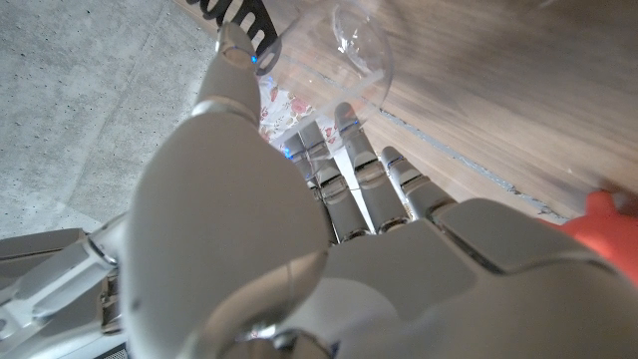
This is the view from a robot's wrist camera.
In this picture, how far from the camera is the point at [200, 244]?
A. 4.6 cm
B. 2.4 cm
A. 4.6 cm
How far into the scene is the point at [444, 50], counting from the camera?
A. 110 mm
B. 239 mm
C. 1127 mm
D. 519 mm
A. 110 mm
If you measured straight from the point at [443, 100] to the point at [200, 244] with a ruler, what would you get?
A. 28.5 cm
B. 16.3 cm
B. 16.3 cm
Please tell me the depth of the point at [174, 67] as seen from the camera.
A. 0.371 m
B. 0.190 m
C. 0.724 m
C. 0.724 m
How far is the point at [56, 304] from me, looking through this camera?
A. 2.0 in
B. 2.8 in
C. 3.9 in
C. 3.9 in
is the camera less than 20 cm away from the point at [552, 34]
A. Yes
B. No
A. Yes
